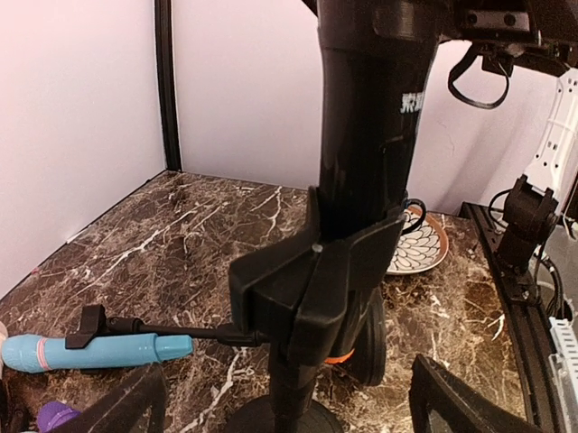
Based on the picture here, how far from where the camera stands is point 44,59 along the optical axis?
358 mm

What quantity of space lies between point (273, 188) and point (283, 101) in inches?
7.49

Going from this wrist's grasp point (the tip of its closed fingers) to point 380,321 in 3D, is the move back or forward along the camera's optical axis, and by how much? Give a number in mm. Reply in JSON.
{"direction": "forward", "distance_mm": 135}

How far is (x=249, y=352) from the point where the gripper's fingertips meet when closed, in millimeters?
242

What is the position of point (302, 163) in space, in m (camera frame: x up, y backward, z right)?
(0.123, -0.697, 0.049)

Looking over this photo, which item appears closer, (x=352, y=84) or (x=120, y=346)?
(x=352, y=84)

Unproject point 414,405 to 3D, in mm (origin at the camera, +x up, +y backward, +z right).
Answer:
(-63, -84, 45)

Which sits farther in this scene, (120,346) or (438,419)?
(120,346)

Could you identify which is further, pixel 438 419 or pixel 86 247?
pixel 86 247

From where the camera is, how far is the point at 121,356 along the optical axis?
0.255m

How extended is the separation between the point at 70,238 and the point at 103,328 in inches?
11.68

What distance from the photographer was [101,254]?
1.440ft

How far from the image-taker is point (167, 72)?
656 millimetres

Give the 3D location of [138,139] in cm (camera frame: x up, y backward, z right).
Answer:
(18.1, -64.8, -32.9)

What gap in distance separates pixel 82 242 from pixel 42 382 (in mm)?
276

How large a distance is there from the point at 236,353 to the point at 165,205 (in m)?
0.363

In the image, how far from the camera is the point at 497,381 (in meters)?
0.258

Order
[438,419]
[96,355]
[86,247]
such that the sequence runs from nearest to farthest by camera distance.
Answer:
[438,419], [96,355], [86,247]

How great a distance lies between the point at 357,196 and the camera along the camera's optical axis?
0.379 ft

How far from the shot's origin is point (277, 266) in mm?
97

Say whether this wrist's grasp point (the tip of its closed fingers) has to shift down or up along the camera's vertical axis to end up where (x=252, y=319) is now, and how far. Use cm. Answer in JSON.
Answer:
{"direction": "up", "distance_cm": 2.2}

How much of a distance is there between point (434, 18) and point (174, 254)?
1.450 feet

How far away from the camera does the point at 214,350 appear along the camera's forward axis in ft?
1.025

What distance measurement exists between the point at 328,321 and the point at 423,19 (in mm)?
99

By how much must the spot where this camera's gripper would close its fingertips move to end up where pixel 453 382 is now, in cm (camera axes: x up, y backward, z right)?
(0.8, 2.3, 4.6)

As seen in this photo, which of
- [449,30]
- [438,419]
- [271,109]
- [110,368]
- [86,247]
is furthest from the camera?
[271,109]

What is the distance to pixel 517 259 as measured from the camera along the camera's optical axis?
1.285 ft
